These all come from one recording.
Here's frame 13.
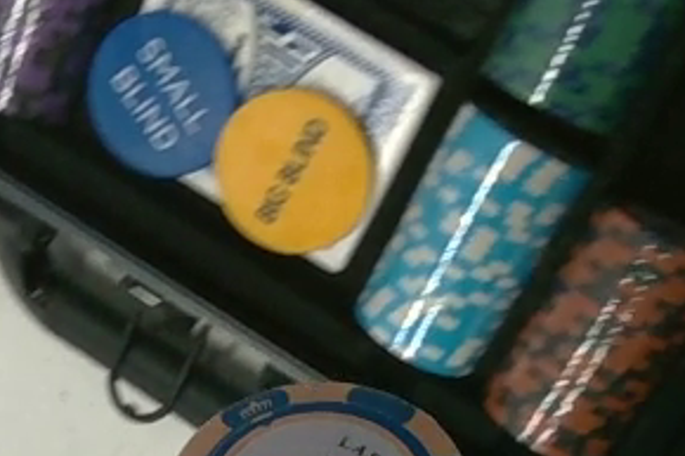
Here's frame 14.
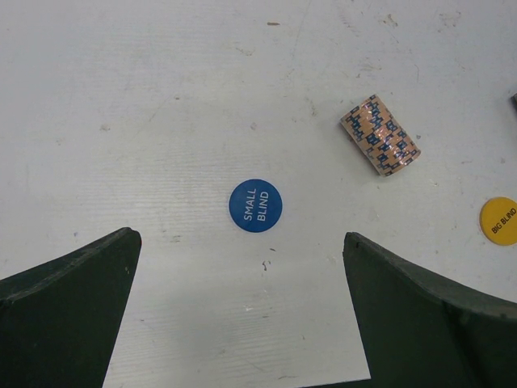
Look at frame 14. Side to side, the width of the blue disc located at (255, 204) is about 49 mm.
